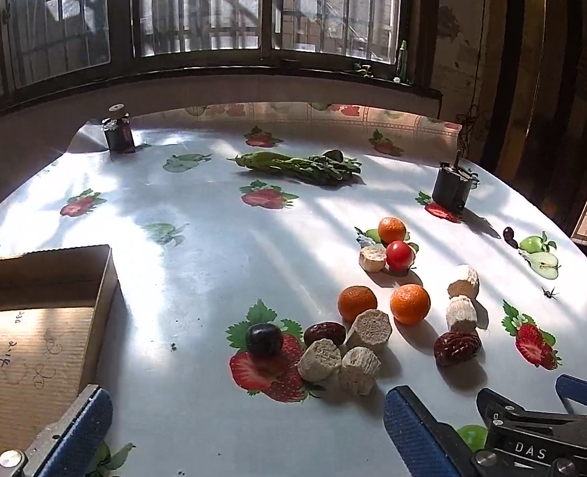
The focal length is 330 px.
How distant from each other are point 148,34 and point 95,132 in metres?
0.866

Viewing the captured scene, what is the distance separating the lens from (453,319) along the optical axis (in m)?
0.253

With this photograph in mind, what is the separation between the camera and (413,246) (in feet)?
1.210

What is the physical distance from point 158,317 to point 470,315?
26.3 centimetres

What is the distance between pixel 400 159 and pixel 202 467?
0.639 metres

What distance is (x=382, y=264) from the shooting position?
1.022ft

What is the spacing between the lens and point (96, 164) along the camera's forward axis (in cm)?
53.9

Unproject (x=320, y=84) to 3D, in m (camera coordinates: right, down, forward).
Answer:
(0.125, -0.625, 1.225)

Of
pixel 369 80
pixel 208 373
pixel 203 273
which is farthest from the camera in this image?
pixel 369 80

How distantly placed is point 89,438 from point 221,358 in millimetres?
147

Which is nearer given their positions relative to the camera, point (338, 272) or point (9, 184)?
point (338, 272)

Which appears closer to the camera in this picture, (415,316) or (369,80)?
(415,316)

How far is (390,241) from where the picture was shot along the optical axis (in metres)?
0.359

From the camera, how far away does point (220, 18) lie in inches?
45.59

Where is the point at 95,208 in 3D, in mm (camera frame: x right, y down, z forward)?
(-266, -50, 390)

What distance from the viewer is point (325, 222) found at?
15.35 inches

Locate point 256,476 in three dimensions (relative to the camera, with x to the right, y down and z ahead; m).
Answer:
(-0.017, 0.134, 0.149)

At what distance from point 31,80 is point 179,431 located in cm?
185.2

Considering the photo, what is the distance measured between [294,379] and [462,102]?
1.568 meters

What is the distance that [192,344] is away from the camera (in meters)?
0.225

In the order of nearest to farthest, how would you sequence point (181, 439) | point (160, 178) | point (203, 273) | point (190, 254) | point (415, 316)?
point (181, 439) → point (415, 316) → point (203, 273) → point (190, 254) → point (160, 178)

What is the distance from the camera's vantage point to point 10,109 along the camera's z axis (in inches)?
39.74

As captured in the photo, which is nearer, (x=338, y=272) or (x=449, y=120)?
(x=338, y=272)
